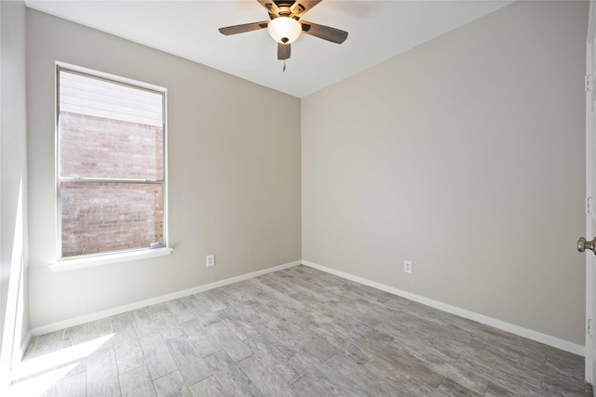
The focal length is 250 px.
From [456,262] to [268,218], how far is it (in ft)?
7.66

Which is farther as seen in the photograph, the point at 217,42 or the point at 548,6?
the point at 217,42

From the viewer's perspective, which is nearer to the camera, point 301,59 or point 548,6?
point 548,6

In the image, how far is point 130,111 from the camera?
255 cm

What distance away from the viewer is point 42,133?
6.79ft

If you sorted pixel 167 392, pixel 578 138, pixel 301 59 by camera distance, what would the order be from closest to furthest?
pixel 167 392
pixel 578 138
pixel 301 59

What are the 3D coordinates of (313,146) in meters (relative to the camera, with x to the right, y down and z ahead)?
(0.24, -0.81, 3.83)

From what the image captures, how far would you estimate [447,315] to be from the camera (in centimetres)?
235

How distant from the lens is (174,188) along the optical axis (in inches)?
108

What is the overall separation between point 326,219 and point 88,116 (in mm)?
2941

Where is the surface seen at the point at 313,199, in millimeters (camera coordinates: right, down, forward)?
(239, 14, 3863)

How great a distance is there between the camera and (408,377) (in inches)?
62.1

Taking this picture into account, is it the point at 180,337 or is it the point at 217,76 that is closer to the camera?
the point at 180,337

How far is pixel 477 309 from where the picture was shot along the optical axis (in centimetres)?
225

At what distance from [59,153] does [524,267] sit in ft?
13.3

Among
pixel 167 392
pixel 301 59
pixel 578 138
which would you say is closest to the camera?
pixel 167 392

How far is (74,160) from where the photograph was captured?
225 cm

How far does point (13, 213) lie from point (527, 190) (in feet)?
12.5

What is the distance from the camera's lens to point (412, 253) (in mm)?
2701

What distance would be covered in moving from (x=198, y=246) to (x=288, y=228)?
1389mm

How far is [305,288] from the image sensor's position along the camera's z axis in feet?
9.96

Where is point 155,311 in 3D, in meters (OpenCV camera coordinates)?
(-1.40, 1.12, 2.46)

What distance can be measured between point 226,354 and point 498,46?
3315mm
